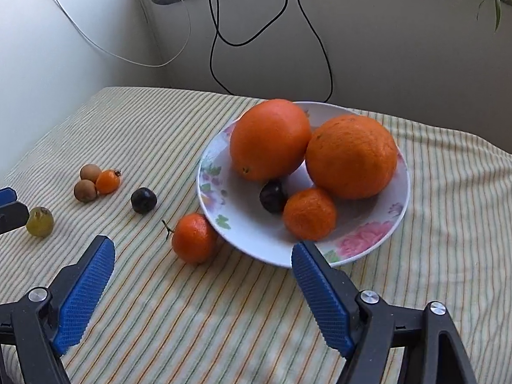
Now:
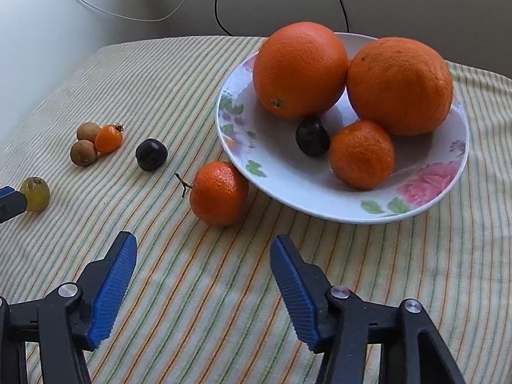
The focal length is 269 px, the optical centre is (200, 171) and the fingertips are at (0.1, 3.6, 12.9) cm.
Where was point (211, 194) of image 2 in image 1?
[187, 238]
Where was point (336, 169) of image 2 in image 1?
[287, 226]
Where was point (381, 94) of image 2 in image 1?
[328, 168]
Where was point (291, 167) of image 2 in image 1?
[252, 221]
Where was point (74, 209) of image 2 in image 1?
[75, 239]
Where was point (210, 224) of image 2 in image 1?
[186, 261]
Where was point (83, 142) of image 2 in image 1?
[85, 181]
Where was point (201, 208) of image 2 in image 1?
[179, 248]
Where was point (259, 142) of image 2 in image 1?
[229, 199]
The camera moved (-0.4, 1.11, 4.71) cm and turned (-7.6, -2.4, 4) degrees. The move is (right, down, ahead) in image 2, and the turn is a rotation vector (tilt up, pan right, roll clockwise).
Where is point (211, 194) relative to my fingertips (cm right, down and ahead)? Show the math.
Same point in image 1: (187, 238)
Lens distortion: small
Without the rotation = (187, 238) rotated by (7.6, 2.4, -4) degrees = (202, 201)
Parallax in x = 202 - 211 = -9 px, too small to triangulate
Depth by eye ~ 14.2 cm
Right of the camera = (x - centre x) * depth / focal length = (211 - 200) * 14.2 / 269 = 0.6 cm
Down from the camera = (y - centre y) * depth / focal length = (194 - 171) * 14.2 / 269 = 1.2 cm
From the fingertips = (right, down, depth) - fingertips = (0.6, 1.2, 14.2) - (0.1, 3.6, 12.9) = (0.5, -2.4, 1.3) cm
If I closed now, would that point be between the fingertips? no
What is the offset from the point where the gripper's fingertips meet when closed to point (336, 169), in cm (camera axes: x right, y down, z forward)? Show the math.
Same point in image 1: (287, 226)
Lens distortion: too large to triangulate
Depth by eye ~ 13.4 cm
Right of the camera ~ 7.5 cm
Down from the camera ~ -0.1 cm
From the fingertips = (right, down, depth) - fingertips = (7.5, -0.1, 13.4) - (0.1, 3.6, 12.9) = (7.4, -3.7, 0.5) cm
If I closed now, would that point be between the fingertips? no
